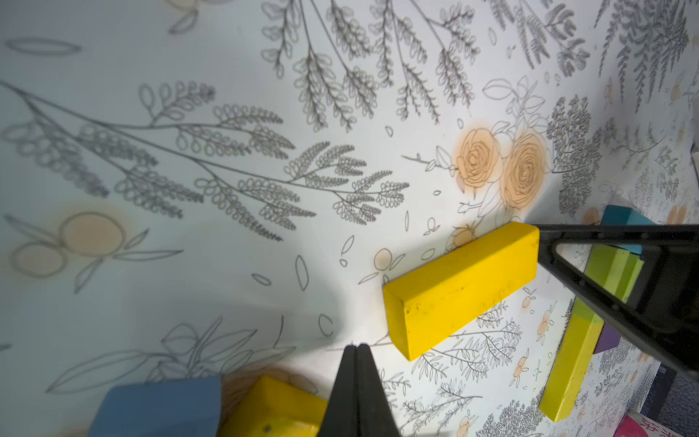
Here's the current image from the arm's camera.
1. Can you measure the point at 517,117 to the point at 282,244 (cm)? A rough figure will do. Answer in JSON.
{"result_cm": 13}
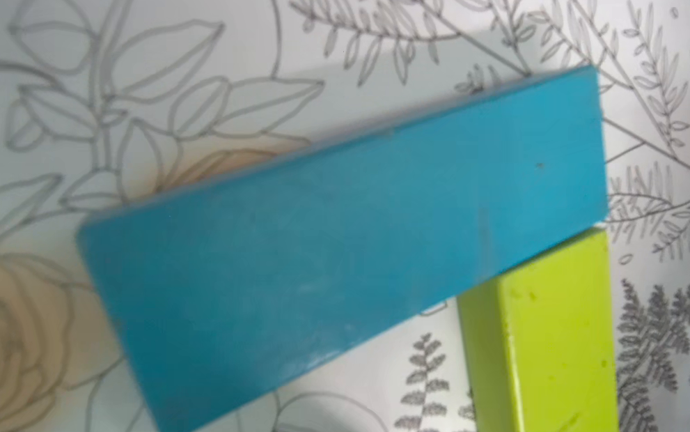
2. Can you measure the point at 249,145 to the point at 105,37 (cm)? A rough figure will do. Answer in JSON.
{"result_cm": 2}
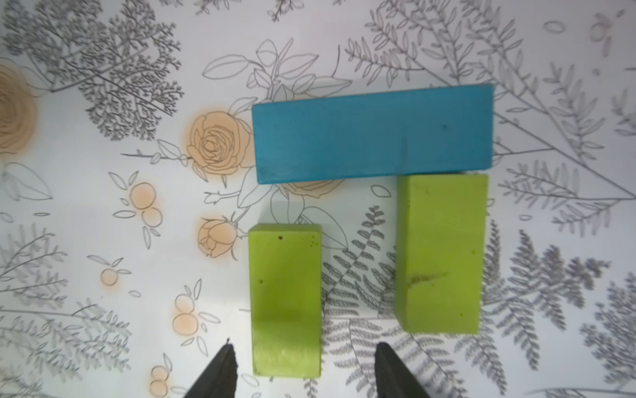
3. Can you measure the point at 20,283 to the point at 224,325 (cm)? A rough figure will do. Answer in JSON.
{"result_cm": 10}
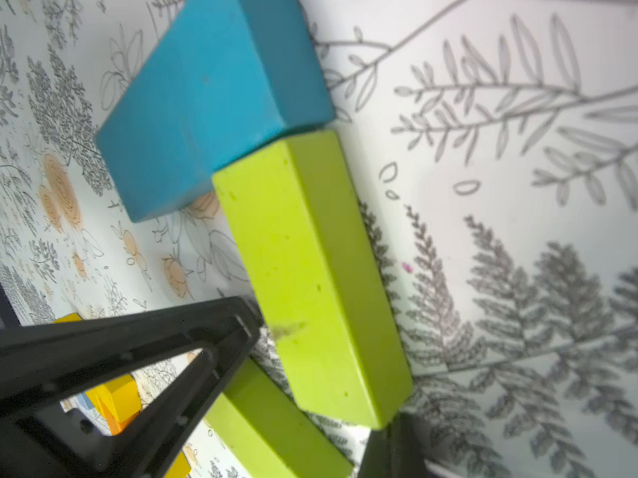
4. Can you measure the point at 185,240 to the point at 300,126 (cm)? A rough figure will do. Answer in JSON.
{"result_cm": 9}
